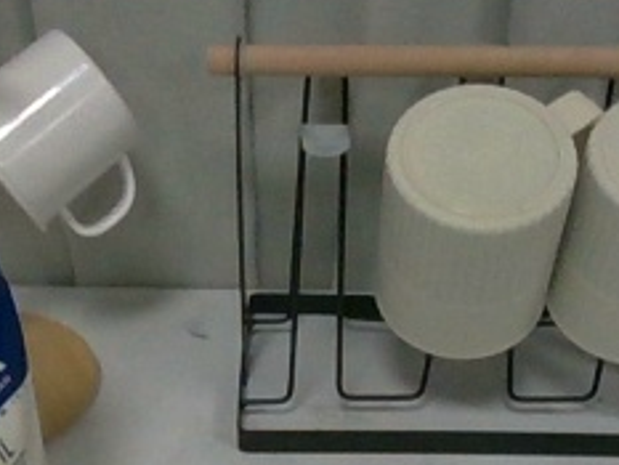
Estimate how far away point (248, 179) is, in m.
0.549
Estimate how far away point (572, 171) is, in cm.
41.6
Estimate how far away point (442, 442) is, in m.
0.524
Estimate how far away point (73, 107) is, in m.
0.487
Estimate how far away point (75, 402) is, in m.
0.537
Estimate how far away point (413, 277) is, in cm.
44.0
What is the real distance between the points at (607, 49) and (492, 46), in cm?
5.4
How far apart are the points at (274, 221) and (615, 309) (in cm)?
20.8
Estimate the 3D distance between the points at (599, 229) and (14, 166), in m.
0.259
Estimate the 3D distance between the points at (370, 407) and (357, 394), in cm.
1.0
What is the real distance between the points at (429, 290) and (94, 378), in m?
0.201
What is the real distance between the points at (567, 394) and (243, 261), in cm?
18.6
